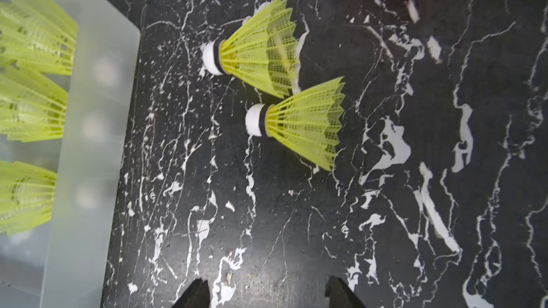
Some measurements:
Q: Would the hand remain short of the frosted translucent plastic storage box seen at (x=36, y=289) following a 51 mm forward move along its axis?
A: Yes
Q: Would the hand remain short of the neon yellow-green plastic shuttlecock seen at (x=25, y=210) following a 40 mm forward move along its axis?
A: Yes
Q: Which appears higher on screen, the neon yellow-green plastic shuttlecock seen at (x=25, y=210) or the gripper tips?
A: The neon yellow-green plastic shuttlecock seen at (x=25, y=210)
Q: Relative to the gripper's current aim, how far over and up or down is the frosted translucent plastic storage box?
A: Left by 264 mm, down by 128 mm
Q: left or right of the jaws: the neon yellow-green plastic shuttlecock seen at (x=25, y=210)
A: Left
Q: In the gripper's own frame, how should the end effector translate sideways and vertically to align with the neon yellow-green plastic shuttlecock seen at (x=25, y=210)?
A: Left by 222 mm, down by 25 mm
